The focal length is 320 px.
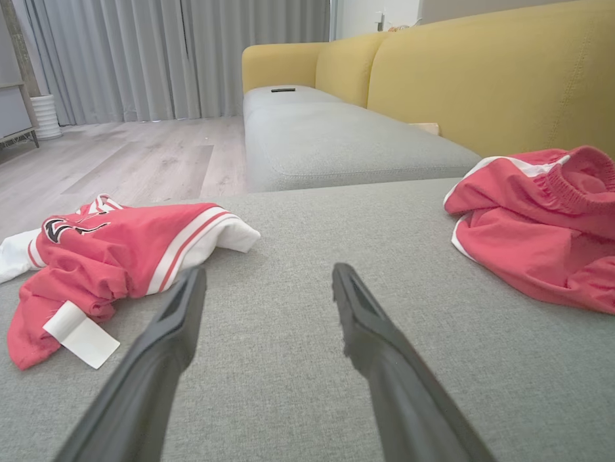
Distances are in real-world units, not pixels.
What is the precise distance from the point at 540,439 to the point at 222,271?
265mm

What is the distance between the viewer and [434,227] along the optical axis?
392mm

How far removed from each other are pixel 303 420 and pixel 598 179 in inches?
13.86

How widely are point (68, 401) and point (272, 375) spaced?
139 mm

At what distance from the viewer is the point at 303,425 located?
193 mm

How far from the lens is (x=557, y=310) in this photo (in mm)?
282

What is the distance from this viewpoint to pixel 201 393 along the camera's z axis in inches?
7.95

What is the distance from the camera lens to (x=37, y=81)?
2.850m

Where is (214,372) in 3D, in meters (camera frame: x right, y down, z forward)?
(-0.065, 0.100, 0.215)

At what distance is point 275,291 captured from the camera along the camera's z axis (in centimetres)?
28.6

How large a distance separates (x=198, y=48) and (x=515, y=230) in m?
3.903

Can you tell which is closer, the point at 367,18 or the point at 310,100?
the point at 310,100

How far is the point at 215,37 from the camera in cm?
339.5

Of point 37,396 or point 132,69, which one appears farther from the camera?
point 132,69

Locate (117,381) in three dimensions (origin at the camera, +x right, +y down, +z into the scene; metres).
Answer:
(-0.039, 0.031, 0.060)

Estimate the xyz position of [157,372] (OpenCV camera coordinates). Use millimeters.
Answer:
(-33, 31, 66)

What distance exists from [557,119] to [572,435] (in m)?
0.753

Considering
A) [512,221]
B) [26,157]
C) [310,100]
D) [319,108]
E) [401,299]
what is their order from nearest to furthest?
[401,299] → [512,221] → [319,108] → [310,100] → [26,157]

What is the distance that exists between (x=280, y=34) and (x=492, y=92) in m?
3.263

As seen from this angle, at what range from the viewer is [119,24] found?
3128 millimetres

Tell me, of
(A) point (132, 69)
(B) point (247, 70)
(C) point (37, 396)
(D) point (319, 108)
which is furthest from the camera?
(A) point (132, 69)

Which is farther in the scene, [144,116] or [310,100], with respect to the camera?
[144,116]

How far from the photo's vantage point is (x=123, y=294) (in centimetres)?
23.8
